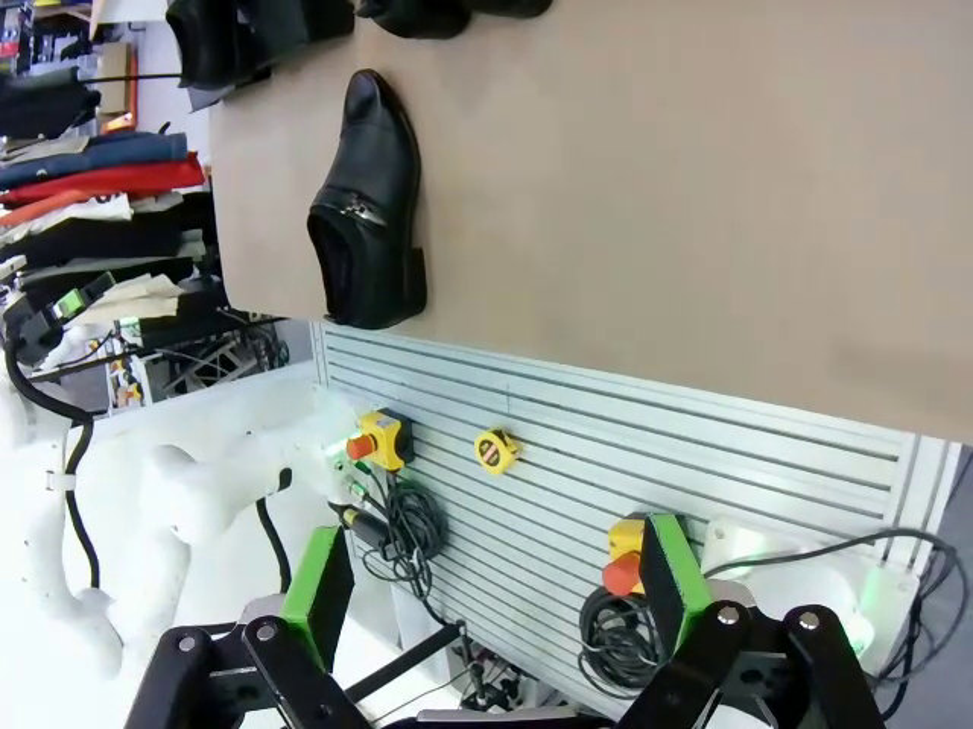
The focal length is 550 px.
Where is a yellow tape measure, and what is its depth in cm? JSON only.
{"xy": [497, 448], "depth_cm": 73.7}
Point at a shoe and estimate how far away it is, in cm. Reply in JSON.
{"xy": [362, 211], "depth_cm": 49.9}
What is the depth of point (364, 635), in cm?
109.9
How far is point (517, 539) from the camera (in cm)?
78.7
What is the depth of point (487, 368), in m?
0.74
